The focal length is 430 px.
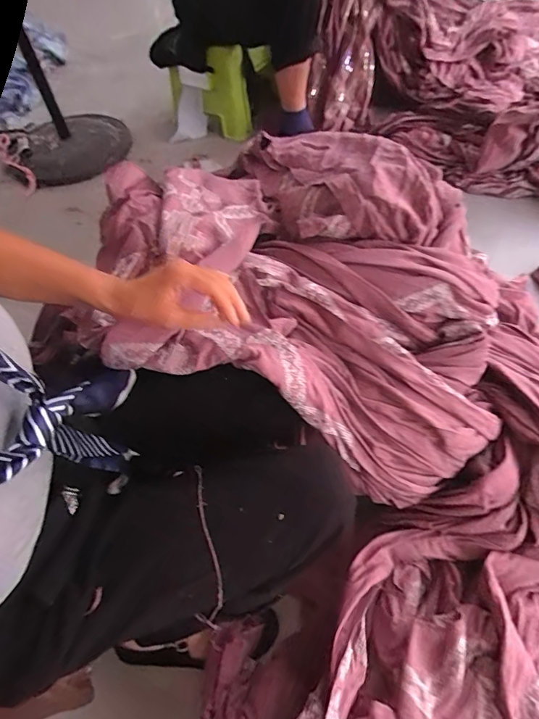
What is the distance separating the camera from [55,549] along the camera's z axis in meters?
0.39

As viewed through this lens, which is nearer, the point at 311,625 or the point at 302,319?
the point at 302,319

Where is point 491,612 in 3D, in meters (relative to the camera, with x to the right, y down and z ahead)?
(0.286, 0.326, 0.553)

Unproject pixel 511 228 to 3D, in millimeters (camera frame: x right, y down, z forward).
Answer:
(628, -339, 1113)

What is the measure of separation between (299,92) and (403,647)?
4.035ft

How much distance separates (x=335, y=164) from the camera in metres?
0.71

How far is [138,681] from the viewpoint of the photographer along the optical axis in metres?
0.66

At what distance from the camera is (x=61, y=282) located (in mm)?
426

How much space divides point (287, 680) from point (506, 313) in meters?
0.64

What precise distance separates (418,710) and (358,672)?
72 mm

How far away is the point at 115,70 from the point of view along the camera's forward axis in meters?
1.82

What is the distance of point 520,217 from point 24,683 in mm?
1324

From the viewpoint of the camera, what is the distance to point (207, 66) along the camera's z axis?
1296 mm

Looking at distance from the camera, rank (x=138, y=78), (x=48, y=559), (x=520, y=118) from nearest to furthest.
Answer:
1. (x=48, y=559)
2. (x=520, y=118)
3. (x=138, y=78)

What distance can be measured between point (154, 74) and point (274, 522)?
203.5 cm

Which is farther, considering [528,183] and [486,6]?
[486,6]

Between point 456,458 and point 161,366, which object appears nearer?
point 161,366

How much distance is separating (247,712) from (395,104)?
5.392 feet

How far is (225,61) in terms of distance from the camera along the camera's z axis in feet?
4.16

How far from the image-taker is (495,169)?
1138mm

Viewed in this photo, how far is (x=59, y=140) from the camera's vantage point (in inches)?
53.69

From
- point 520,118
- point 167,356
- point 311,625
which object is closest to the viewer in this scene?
point 167,356

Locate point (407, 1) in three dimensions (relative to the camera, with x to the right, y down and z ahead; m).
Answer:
(0.373, -0.967, 1.159)
